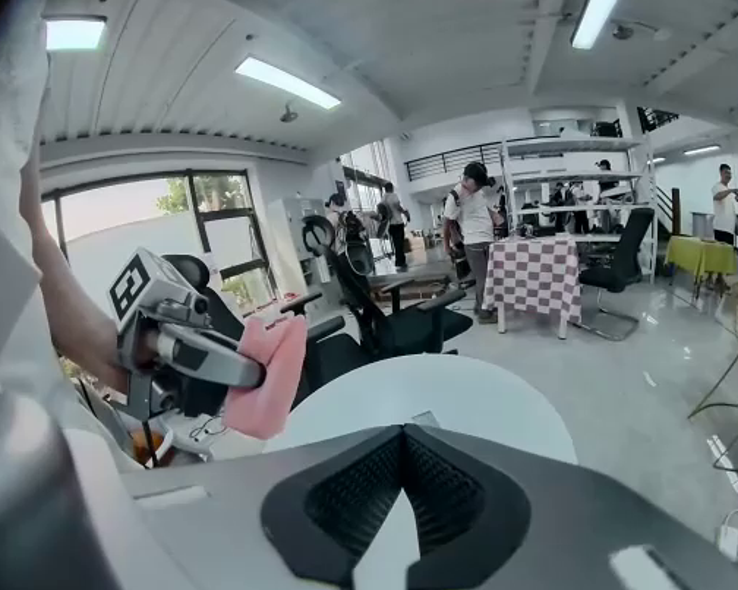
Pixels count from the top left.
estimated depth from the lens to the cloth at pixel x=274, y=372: 7.3 inches
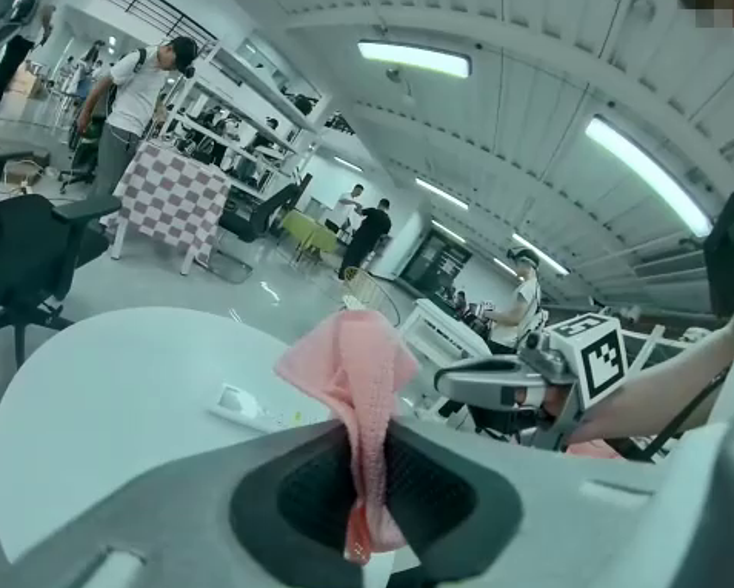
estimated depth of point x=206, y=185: 49.4 inches
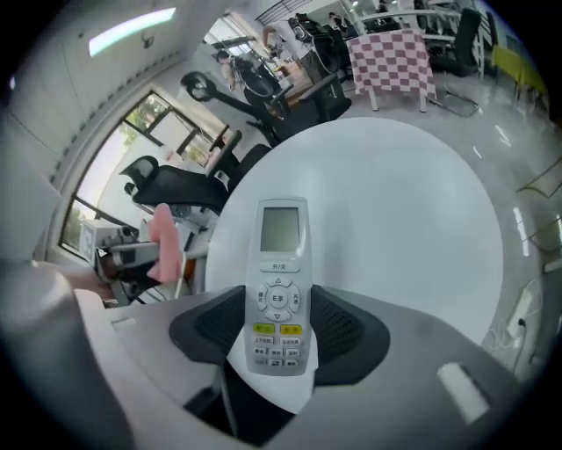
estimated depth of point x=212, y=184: 34.4 inches
